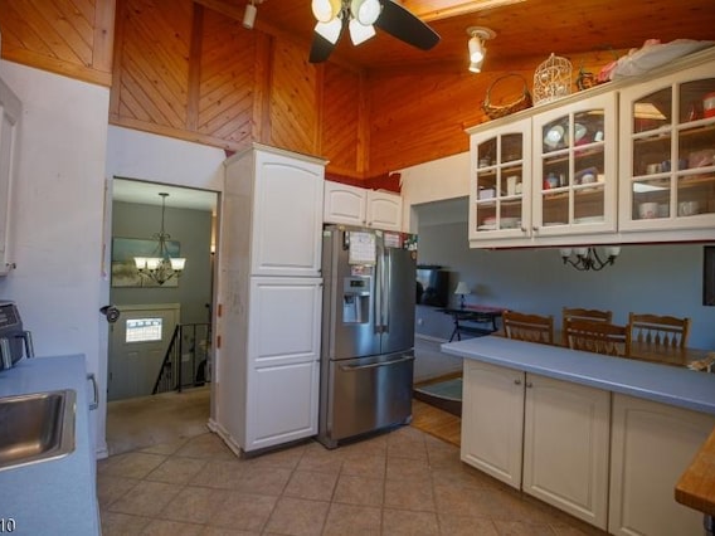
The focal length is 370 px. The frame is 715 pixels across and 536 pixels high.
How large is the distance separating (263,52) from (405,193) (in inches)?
71.2

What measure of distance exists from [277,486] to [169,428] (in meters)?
1.27

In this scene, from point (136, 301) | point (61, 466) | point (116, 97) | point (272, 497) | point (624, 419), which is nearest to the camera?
point (61, 466)

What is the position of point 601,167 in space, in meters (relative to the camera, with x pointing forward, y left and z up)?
(2.14, -1.39, 0.57)

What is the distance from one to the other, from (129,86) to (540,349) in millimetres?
3441

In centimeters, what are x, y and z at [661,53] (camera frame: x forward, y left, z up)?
(185, -150, 106)

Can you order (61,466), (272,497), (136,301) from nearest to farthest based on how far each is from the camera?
1. (61,466)
2. (272,497)
3. (136,301)

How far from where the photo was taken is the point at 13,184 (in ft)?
6.04

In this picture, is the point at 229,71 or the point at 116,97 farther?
the point at 229,71

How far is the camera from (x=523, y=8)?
2223 mm

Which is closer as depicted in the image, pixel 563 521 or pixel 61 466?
pixel 61 466

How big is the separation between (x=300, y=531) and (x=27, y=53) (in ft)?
9.63

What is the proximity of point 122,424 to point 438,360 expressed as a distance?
14.5 ft

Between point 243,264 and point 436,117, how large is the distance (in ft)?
7.23

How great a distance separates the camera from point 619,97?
203cm

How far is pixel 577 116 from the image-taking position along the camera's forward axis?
86.5 inches

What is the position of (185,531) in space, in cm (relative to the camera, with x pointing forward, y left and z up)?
(185, 87, -134)

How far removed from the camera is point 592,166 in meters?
2.18

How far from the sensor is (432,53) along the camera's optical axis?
124 inches

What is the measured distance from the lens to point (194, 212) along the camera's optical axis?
6.53 metres

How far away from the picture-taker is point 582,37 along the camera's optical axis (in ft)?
7.94

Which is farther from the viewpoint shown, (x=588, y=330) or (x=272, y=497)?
(x=588, y=330)

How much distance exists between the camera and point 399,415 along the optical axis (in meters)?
3.15
